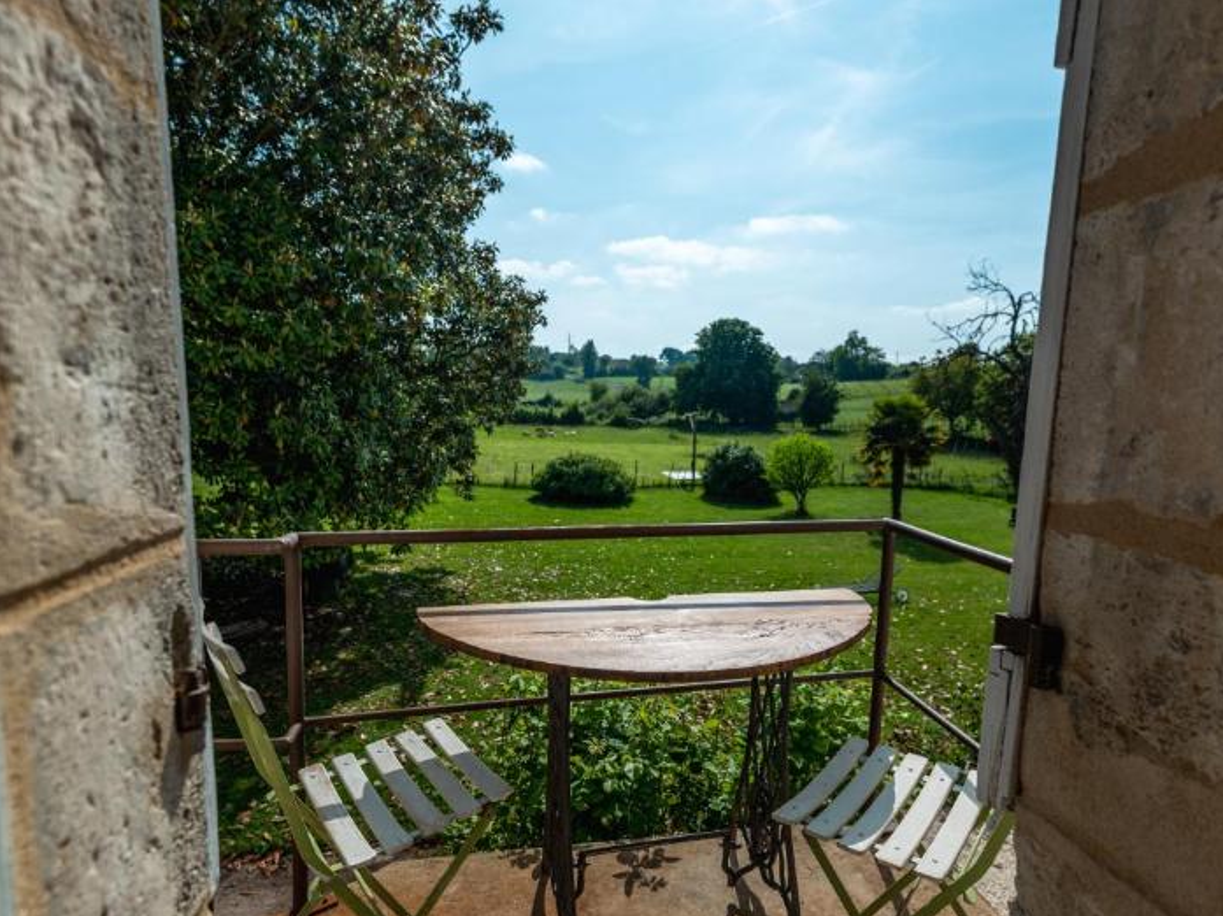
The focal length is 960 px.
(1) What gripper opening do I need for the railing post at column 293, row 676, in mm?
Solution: 42 mm
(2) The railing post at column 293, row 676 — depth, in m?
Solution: 2.270 m
